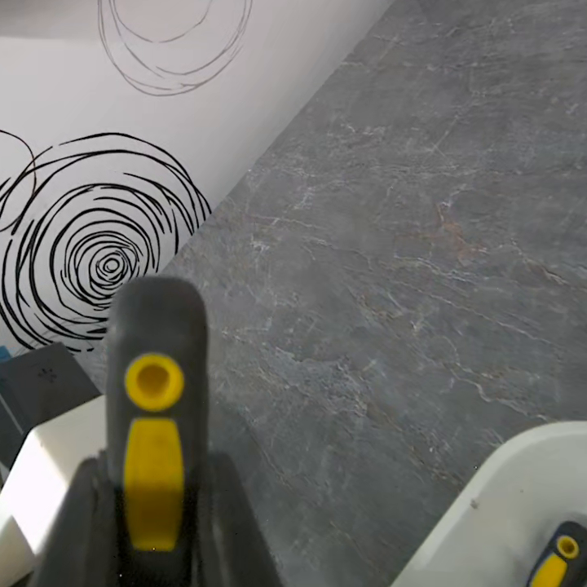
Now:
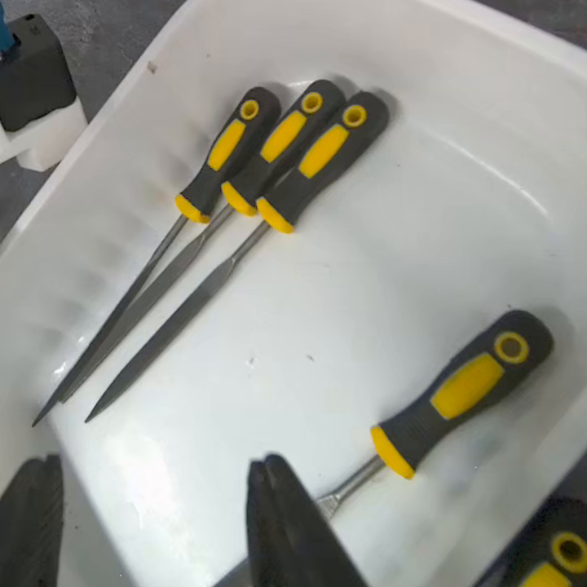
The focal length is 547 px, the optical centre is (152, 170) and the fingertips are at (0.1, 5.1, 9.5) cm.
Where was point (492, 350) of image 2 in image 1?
out of view
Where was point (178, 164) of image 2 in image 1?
out of view
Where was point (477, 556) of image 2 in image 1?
out of view
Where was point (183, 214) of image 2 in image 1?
out of view
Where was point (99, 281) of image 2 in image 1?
out of view
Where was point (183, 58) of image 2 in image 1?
[499, 494]
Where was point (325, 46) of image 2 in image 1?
out of view
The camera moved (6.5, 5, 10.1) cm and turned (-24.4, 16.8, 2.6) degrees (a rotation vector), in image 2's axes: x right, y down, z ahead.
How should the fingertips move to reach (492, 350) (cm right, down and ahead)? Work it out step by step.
Match in image 1: out of view, so can't triangulate
Depth by eye ≈ 16.4 cm
Right of the camera ≈ 10.2 cm
Down from the camera ≈ 5.1 cm
Offset = (right, down, depth) - fingertips = (10.2, 5.1, 16.4) - (0.1, 5.1, 9.5) = (10.1, 0.0, 6.9) cm
If I closed now, would that point be between the fingertips? no
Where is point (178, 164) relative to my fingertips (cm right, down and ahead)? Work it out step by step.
Match in image 1: out of view, so can't triangulate
Depth by eye ≈ 23.6 cm
Right of the camera = (x - centre x) · depth / focal length = (178 - 152) · 23.6 / 547 = 1.1 cm
Down from the camera = (y - centre y) · depth / focal length = (164 - 170) · 23.6 / 547 = -0.3 cm
Offset = (right, down, depth) - fingertips = (1.1, -0.3, 23.6) - (0.1, 5.1, 9.5) = (1.0, -5.4, 14.1) cm
If I closed now, would that point be between the fingertips? no
